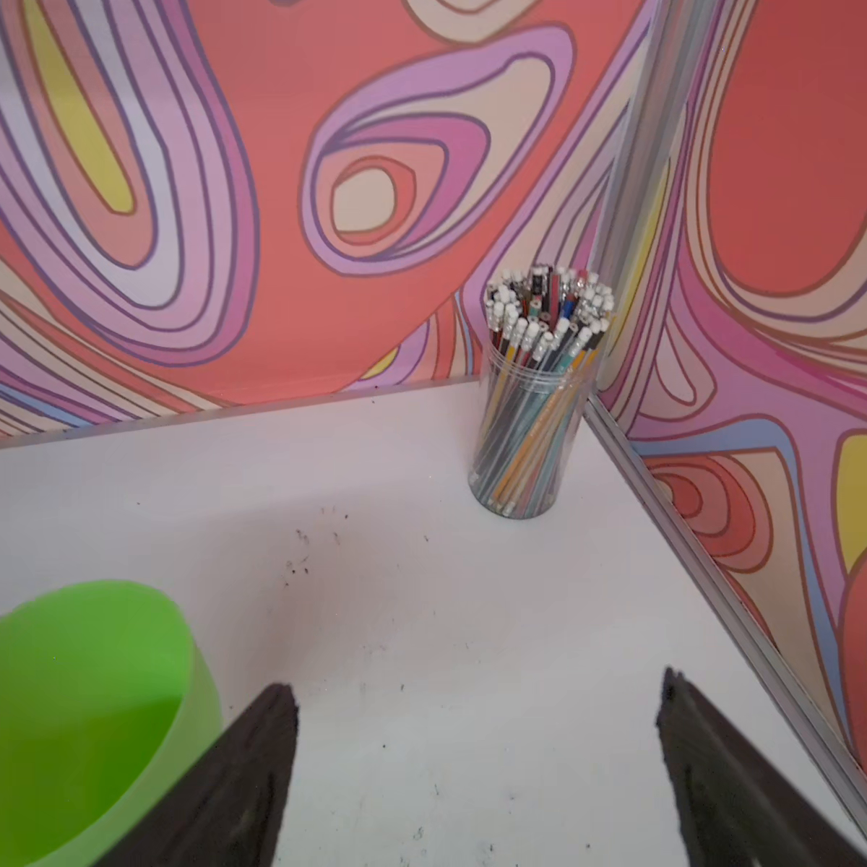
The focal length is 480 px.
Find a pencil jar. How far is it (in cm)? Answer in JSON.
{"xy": [533, 395], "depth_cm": 34.6}
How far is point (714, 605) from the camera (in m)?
0.392
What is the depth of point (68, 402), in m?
0.468
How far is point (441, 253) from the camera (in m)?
0.490
